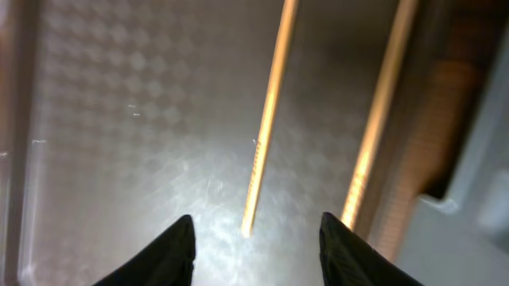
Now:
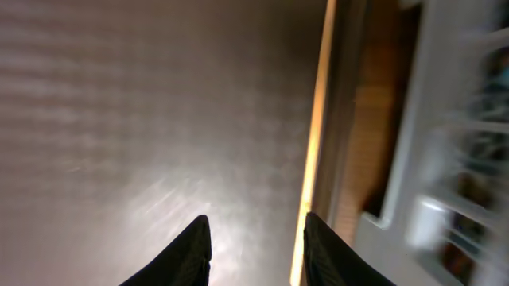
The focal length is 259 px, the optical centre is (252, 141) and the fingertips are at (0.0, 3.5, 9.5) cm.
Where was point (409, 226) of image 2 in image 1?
[485, 208]
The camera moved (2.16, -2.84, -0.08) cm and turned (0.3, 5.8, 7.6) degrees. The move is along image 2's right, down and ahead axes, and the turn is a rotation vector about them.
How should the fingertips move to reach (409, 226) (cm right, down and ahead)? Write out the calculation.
Match in image 1: (485, 208)
Lens distortion: small
With the camera's turn undone = (485, 208) rotated by (-0.3, -5.8, -7.6) degrees = (448, 177)
Parallax in y = 177 - 226 = -49 px
Pixels from centre = 177 - 141 = 36 px
Depth = (focal length * move down - pixels from centre * move ahead) / parallax = (259 * (-2.84) - 36 * (-0.08)) / (-49) = (-735.56 - (-2.88)) / (-49) = -732.68 / (-49) = 15.0 cm
Right of the camera: about 9.3 cm
Down from the camera: about 4.9 cm
Offset = (right, down, depth) - fingertips = (9.3, 4.9, 15.0) - (0.0, 3.5, 9.5) = (9.3, 1.4, 5.5) cm
Between the fingers? no
